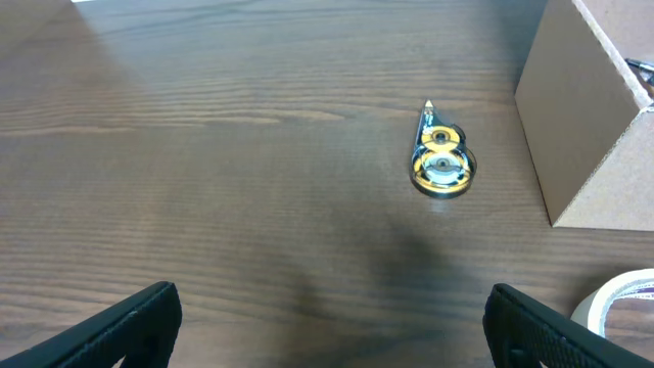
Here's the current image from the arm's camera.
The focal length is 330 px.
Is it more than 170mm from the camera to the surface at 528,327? no
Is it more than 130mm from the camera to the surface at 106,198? yes
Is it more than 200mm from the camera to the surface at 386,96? yes
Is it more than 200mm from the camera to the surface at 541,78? yes
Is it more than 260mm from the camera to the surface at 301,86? yes
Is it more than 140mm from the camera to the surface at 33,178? yes
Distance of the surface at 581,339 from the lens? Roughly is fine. 63mm
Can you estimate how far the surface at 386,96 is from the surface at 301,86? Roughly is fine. 90mm
